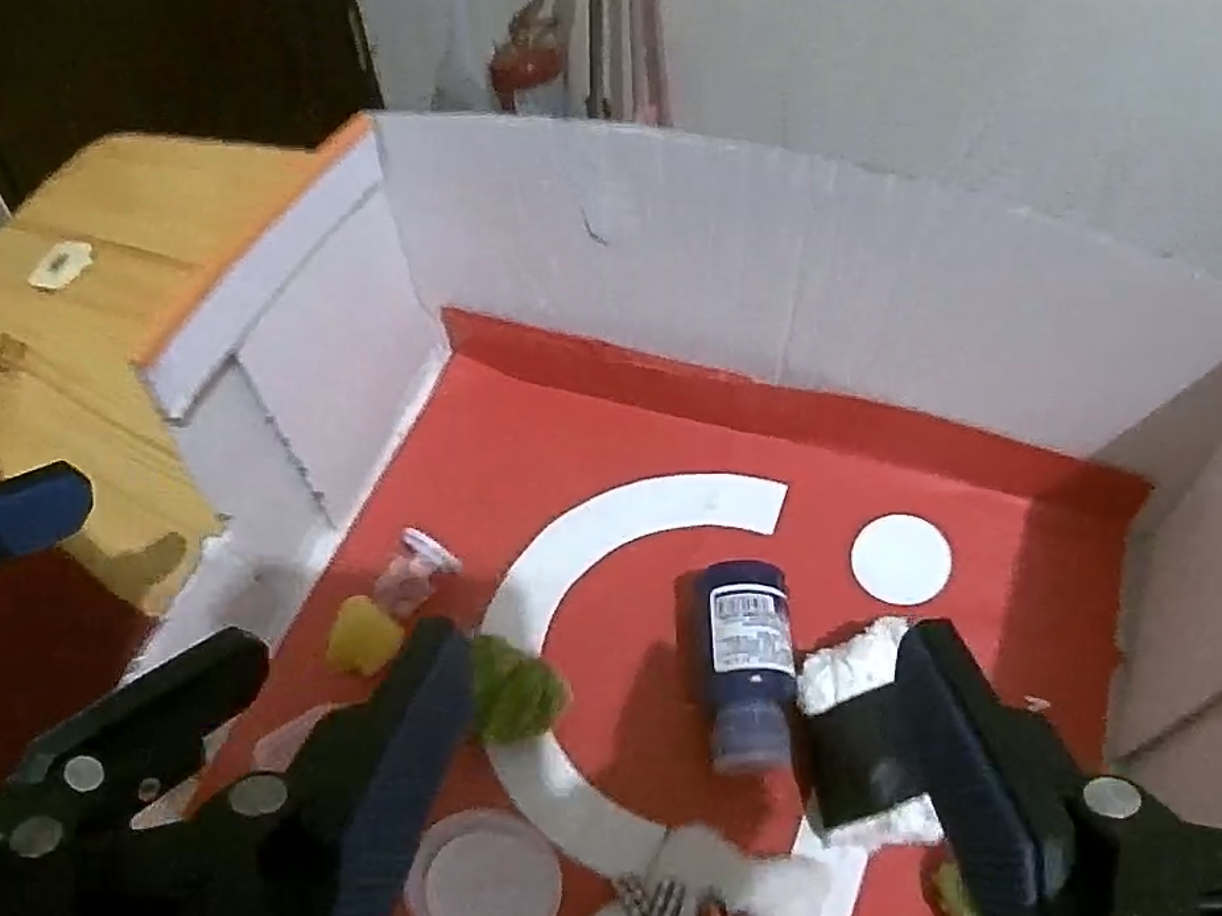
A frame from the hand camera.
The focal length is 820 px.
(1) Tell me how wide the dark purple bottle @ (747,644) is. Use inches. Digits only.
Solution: 1.0
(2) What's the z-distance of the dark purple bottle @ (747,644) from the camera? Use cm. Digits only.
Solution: 21.1
